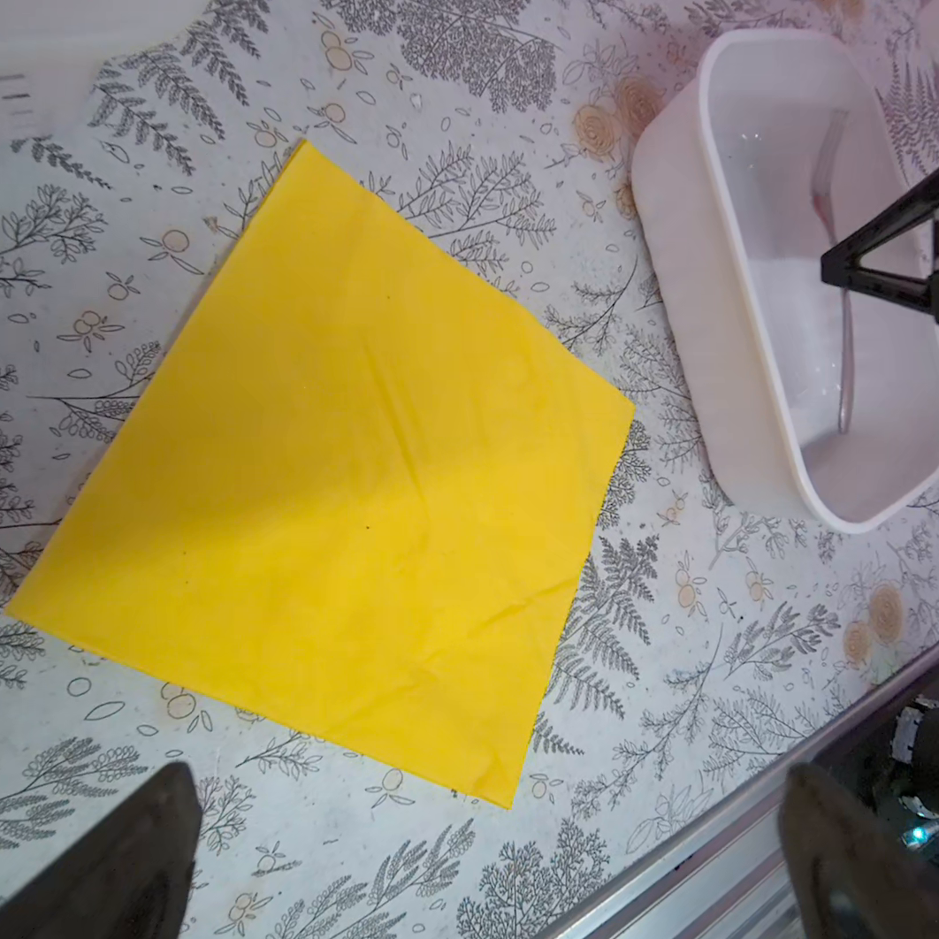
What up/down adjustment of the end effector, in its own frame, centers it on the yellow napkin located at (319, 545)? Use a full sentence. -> The up/down offset of the yellow napkin located at (319, 545) from the tool axis, in the gripper's frame, is 1.9 in down.
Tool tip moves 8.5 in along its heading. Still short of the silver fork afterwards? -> Yes
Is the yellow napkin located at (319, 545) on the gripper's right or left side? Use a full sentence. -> From the hand's current position, the yellow napkin is to the left.
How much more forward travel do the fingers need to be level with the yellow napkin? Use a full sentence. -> Depth-wise, along the approach, the yellow napkin lies in front of the fingers by 5.3 in.
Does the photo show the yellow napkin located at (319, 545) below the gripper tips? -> No.
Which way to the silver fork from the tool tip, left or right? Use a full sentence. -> For alignment with the silver fork, the direction of travel is right.
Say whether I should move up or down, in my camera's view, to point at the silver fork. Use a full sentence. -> To point right at the silver fork, the image-frame shift for the gripper is up.
